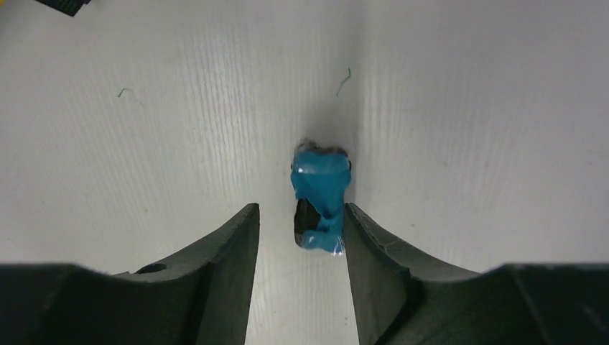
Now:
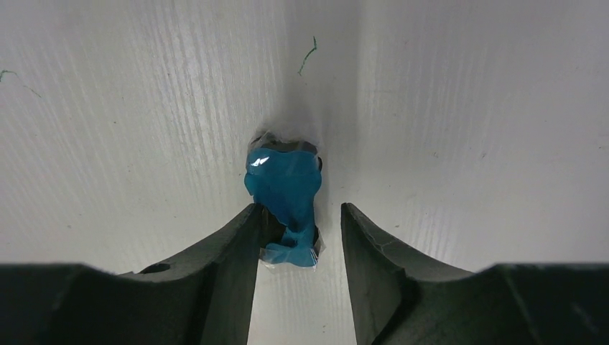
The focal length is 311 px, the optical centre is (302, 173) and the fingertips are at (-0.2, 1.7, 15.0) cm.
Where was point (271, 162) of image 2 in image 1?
[312, 163]
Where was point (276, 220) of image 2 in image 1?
[314, 210]
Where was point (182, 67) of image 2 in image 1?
[249, 88]
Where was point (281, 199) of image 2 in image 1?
[319, 193]
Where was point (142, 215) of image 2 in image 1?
[204, 204]
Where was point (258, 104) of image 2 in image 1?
[303, 117]
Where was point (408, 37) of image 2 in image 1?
[422, 68]
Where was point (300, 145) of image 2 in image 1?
[335, 150]
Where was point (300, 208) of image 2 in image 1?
[333, 200]
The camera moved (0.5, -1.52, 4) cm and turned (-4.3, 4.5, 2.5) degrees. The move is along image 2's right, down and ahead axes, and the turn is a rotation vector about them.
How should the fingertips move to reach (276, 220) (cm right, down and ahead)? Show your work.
Same point in image 1: (314, 210)
Lens distortion: small
With the camera's turn undone = (314, 210) rotated by (4.3, -4.5, -2.5) degrees = (291, 186)
Parallax in y = 186 - 220 = -34 px
Pixels from centre = 186 - 173 = 13 px
Depth = (focal length · move down - pixels from centre · move ahead) / parallax = (311 · (-1.52) - 13 · 4) / (-34) = (-472.72 - 52) / (-34) = -524.72 / (-34) = 15.4 cm
Right of the camera = (x - centre x) · depth / focal length = (276 - 302) · 15.4 / 311 = -1.3 cm
Down from the camera = (y - centre y) · depth / focal length = (220 - 173) · 15.4 / 311 = 2.3 cm
Offset = (right, down, depth) - fingertips = (-1.3, 2.3, 15.4) - (-0.2, 1.7, 15.0) = (-1.1, 0.6, 0.4) cm
Would closing now pinch that exact spot? yes
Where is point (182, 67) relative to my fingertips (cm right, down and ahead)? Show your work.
Same point in image 1: (249, 88)
Lens distortion: small
With the camera's turn undone = (249, 88) rotated by (4.3, -4.5, -2.5) degrees = (218, 64)
Parallax in x = 218 - 182 = 36 px
Pixels from centre = 218 - 302 = -84 px
Depth = (focal length · move right - pixels from centre · move ahead) / parallax = (311 · 0.5 - (-84) · 4) / 36 = (155.5 - (-336)) / 36 = 491.5 / 36 = 13.7 cm
Right of the camera = (x - centre x) · depth / focal length = (182 - 302) · 13.7 / 311 = -5.3 cm
Down from the camera = (y - centre y) · depth / focal length = (67 - 173) · 13.7 / 311 = -4.7 cm
Offset = (right, down, depth) - fingertips = (-5.3, -4.7, 13.7) - (-0.2, 1.7, 15.0) = (-5.1, -6.4, -1.3) cm
Would closing now pinch that exact spot? no
